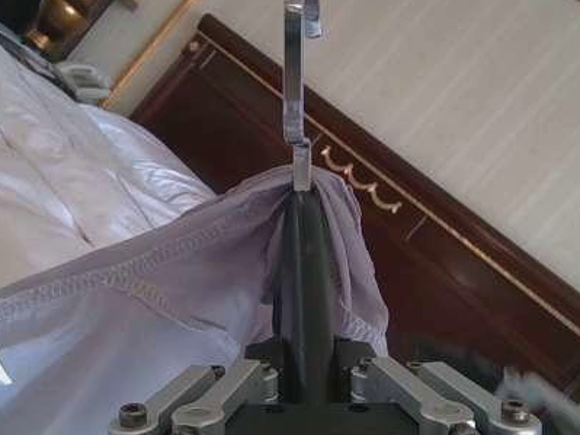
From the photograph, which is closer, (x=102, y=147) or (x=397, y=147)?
(x=102, y=147)

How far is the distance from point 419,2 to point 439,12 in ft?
0.297

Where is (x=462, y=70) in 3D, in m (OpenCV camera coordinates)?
(0.594, -0.505, 1.987)

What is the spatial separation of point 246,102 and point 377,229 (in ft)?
2.389

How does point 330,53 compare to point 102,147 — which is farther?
point 330,53

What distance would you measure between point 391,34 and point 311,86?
34.7 centimetres

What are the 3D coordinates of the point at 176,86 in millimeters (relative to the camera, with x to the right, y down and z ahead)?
(-469, -540, 2355)

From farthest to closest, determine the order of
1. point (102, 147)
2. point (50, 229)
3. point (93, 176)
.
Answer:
1. point (102, 147)
2. point (93, 176)
3. point (50, 229)

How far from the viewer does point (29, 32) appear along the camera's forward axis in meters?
2.444

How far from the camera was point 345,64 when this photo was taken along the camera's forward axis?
215.4 centimetres

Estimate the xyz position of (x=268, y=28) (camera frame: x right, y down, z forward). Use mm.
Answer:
(-90, -764, 2318)

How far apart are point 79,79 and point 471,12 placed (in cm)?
152.0

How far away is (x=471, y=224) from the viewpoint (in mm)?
1793

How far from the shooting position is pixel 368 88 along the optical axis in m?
2.099

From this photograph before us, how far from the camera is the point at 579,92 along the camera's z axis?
183.7 cm

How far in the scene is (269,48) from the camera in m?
2.295

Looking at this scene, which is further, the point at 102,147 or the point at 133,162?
the point at 133,162

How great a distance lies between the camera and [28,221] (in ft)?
2.708

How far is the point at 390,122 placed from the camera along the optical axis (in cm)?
203.6

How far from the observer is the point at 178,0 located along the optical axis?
8.305 ft

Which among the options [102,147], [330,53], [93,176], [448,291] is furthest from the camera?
[330,53]

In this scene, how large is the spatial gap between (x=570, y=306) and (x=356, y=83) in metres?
1.043

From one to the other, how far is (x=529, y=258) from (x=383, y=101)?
74.6 centimetres
